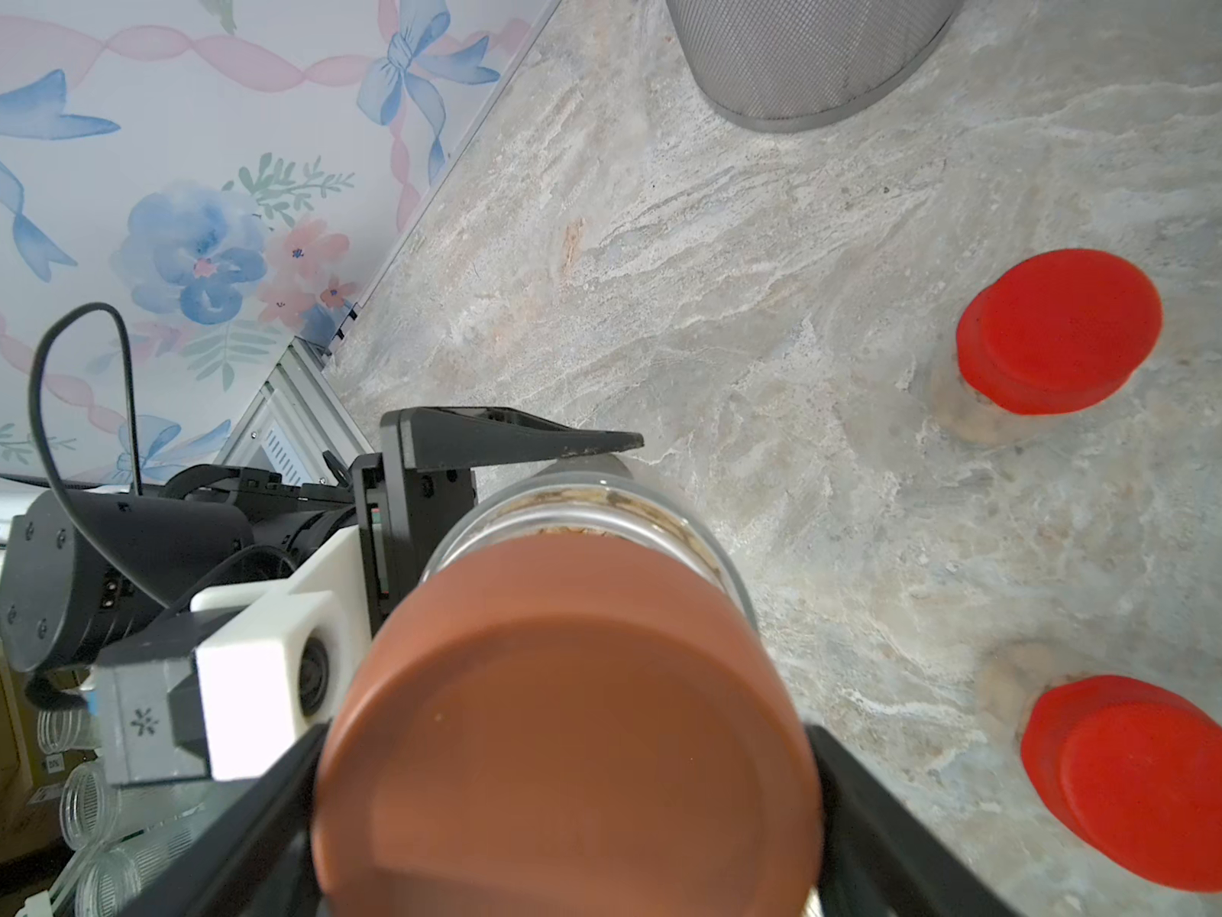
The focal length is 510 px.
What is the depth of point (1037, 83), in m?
0.37
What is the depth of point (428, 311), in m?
0.59
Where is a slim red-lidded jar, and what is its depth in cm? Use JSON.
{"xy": [1054, 335], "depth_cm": 24.1}
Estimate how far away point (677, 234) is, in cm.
47.2
